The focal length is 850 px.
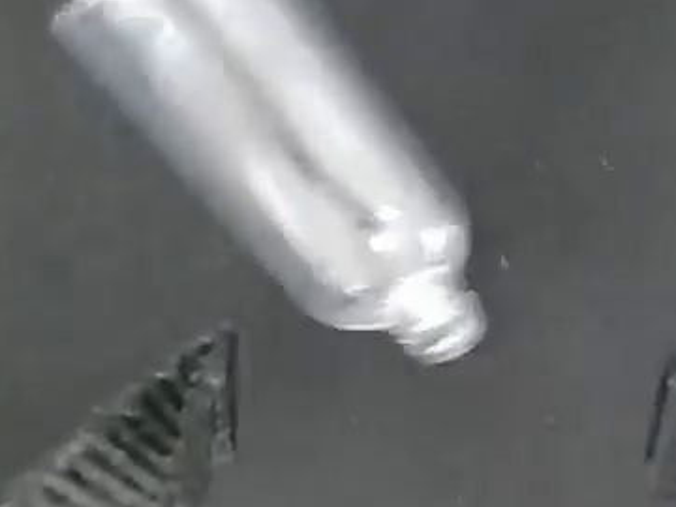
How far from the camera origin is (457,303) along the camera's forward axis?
21.5 centimetres

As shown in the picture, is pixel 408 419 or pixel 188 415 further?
pixel 408 419

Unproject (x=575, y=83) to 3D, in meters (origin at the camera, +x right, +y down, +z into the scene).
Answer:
(0.057, -0.041, 0.207)

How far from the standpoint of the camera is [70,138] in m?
0.19

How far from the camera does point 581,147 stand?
21.2cm

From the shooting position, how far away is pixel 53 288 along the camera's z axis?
20.3 cm

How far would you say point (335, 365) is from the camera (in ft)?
0.73

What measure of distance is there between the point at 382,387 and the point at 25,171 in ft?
0.34

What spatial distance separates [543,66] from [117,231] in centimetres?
10.9

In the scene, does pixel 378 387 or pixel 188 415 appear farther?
pixel 378 387

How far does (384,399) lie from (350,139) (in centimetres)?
7.2

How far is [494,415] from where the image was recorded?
0.23 meters

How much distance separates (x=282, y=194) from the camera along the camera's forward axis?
199 mm

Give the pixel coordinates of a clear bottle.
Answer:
[260,124]

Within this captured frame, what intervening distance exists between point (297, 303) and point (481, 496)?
8.1cm

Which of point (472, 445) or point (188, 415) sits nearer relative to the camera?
point (188, 415)

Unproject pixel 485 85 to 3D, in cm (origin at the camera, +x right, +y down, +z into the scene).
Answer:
(3.5, -4.0, 20.3)

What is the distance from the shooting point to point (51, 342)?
20.7 cm
